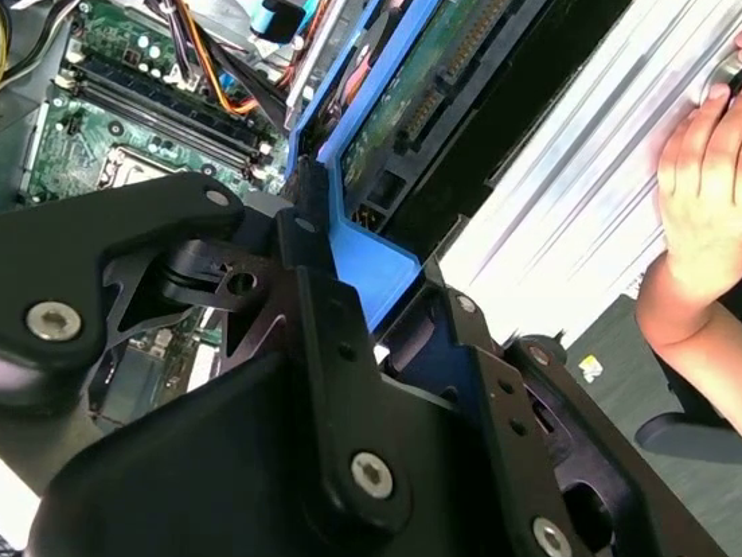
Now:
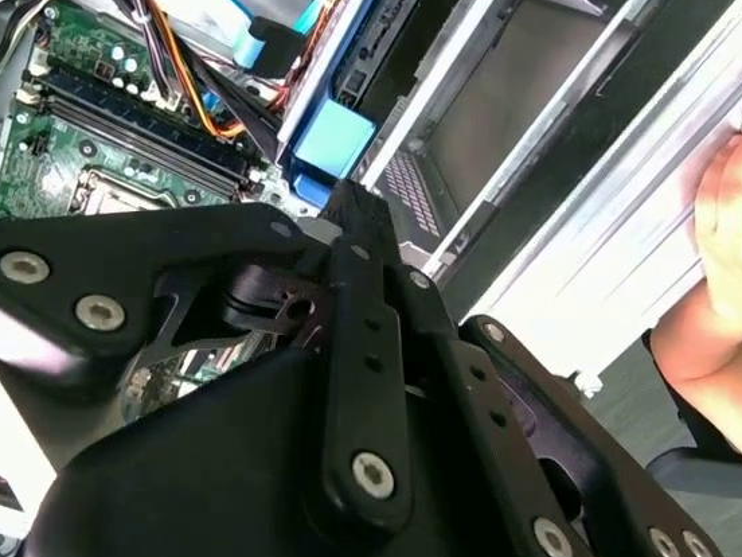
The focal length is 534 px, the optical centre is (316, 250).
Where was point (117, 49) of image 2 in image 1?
[143, 38]
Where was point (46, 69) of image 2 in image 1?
[81, 56]
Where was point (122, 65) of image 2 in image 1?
[147, 52]
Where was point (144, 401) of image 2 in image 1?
[166, 360]
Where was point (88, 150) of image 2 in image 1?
[116, 129]
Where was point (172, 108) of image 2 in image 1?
[192, 89]
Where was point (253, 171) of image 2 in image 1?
[263, 144]
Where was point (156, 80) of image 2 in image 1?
[179, 63]
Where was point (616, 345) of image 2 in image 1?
[597, 306]
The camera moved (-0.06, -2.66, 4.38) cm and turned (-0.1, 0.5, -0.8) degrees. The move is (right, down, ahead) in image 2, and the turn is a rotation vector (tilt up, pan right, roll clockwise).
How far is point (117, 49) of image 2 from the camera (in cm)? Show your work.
Match in image 1: (143, 38)
Lens distortion: small
With the camera's turn undone = (143, 38) rotated by (0.1, -0.5, 0.8) degrees = (141, 34)
Parallax in x = 141 - 117 = 24 px
Pixels from centre = 141 - 316 = -175 px
Depth = (focal length * move right - pixels from centre * move ahead) / parallax = (534 * (-0.06) - (-175) * 4.38) / 24 = (-32.04 - (-766.5)) / 24 = 734.46 / 24 = 30.6 cm
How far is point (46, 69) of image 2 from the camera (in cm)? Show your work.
Match in image 1: (81, 56)
Lens distortion: small
With the camera's turn undone = (81, 56) rotated by (0.1, -0.5, 0.8) degrees = (78, 51)
Parallax in x = 78 - 46 = 32 px
Pixels from centre = 78 - 316 = -238 px
Depth = (focal length * move right - pixels from centre * move ahead) / parallax = (534 * (-0.06) - (-238) * 4.38) / 32 = (-32.04 - (-1042.44)) / 32 = 1010.4 / 32 = 31.6 cm
